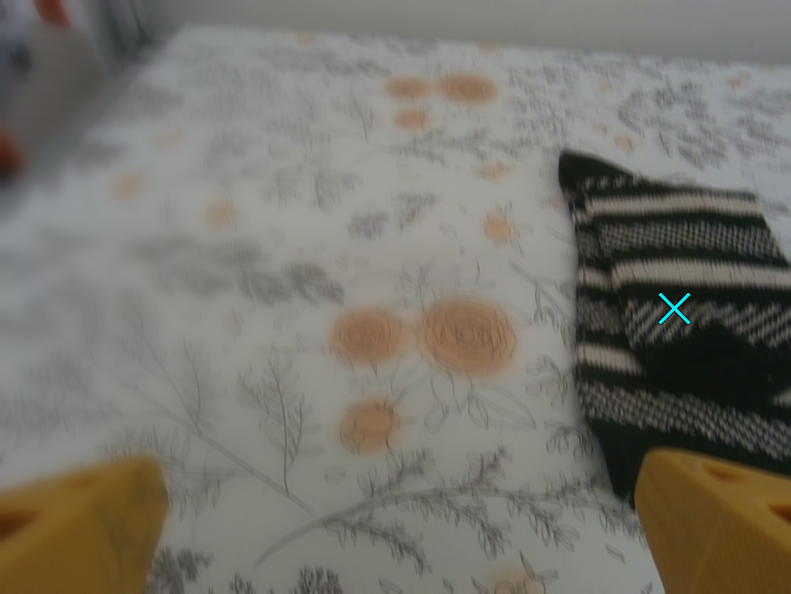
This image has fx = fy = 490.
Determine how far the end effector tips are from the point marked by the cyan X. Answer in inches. 6.2
